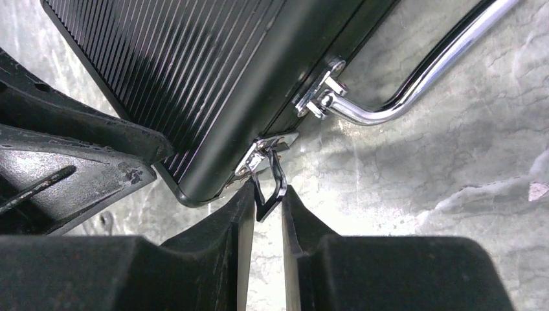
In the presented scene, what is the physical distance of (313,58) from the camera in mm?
116

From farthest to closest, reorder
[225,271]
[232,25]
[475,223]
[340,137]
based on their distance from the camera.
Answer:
1. [340,137]
2. [475,223]
3. [232,25]
4. [225,271]

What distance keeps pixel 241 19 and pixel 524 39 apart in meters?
0.116

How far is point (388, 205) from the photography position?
0.158 metres

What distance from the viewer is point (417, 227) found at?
151 millimetres

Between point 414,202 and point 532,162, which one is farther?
point 414,202

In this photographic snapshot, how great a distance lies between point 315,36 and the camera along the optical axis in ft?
0.351

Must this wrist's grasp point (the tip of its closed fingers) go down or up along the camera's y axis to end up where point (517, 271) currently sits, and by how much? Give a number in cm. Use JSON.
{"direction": "down", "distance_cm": 3.6}

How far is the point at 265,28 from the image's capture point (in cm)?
10.7

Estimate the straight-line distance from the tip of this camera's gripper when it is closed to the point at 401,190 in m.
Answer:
0.072

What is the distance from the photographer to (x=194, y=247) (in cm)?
6.6

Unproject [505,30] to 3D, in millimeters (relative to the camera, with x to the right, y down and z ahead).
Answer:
(95, -52, 116)

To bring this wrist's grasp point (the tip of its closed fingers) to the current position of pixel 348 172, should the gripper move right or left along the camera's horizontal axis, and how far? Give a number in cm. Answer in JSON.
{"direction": "right", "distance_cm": 4.7}

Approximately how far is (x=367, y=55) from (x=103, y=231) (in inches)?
15.83

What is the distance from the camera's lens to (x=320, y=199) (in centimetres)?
18.2

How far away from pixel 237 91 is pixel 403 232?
11.8 centimetres

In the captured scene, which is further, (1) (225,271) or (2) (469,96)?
(2) (469,96)

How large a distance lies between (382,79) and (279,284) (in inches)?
6.54

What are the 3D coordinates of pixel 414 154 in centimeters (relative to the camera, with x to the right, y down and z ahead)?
(7.0, 0.0, 14.6)

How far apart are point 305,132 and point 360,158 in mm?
38

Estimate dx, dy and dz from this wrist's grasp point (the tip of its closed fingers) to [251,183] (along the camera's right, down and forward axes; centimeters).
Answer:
(-0.9, -0.3, 0.0)

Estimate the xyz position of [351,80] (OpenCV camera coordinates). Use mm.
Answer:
(40, -41, 156)

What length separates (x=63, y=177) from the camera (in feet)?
0.424

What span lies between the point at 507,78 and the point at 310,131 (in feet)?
0.325

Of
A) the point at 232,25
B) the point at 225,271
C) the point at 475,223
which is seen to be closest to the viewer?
the point at 225,271

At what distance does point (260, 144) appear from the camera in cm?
14.1

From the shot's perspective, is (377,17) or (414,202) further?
(414,202)
